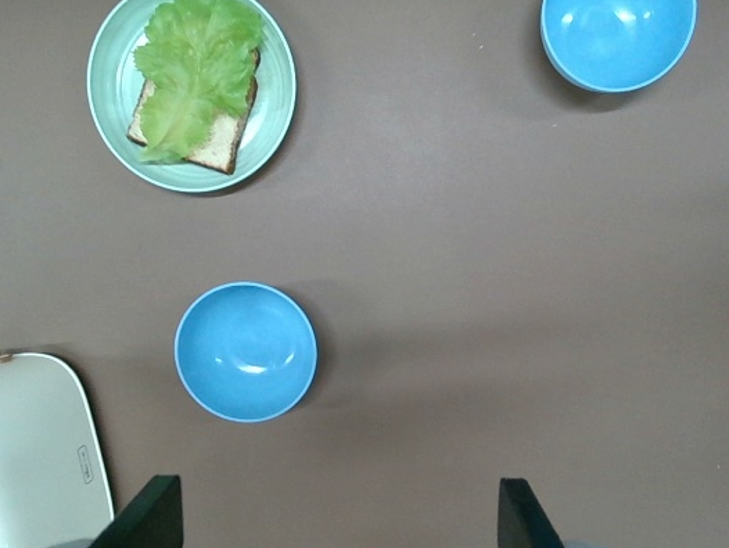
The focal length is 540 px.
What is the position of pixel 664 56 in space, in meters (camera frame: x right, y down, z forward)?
(0.276, -0.200, 0.488)

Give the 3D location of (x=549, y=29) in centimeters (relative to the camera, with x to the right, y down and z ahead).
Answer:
(17.5, -23.1, 50.6)

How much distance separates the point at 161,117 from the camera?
508 mm

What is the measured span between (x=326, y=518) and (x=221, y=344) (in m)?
0.220

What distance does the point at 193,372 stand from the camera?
518 mm

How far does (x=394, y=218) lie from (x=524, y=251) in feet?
0.445

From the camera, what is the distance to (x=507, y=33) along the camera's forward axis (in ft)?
1.717

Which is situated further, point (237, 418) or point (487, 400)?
point (487, 400)

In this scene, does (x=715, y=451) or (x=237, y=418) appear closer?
(x=237, y=418)

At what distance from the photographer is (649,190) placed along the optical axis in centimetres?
52.8

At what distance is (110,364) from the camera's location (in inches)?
22.41

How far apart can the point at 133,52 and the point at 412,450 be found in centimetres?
48.9

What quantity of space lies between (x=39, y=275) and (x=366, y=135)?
370 millimetres

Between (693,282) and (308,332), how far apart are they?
39.1cm

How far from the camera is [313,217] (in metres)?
0.546

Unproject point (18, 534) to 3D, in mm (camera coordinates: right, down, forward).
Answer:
(-279, 210, 431)

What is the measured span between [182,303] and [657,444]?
51.8 cm

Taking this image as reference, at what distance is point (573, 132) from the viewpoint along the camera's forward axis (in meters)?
0.528

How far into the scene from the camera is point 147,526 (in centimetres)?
12.7

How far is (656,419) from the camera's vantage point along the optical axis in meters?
0.547
